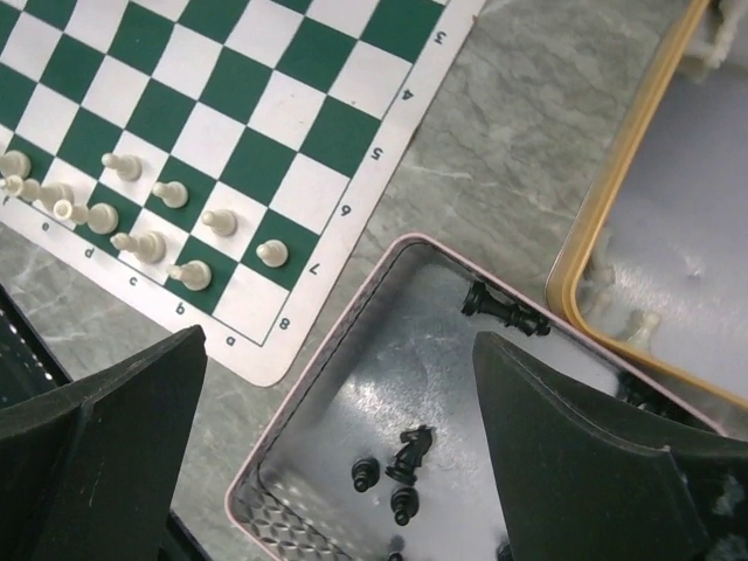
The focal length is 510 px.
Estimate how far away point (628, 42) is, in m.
0.27
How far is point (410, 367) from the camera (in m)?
0.28
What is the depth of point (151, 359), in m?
0.11
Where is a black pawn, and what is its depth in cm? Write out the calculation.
Pixel: (403, 501)
Endpoints: (404, 487), (404, 525)
Size in pixels = 525 - 487 = 38 px
Real size ≈ 1.9 cm
Distance = focal length · real size / size in pixels = 510 · 1.9 / 38 = 25.5 cm
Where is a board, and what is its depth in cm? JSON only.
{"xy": [262, 96], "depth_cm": 30.3}
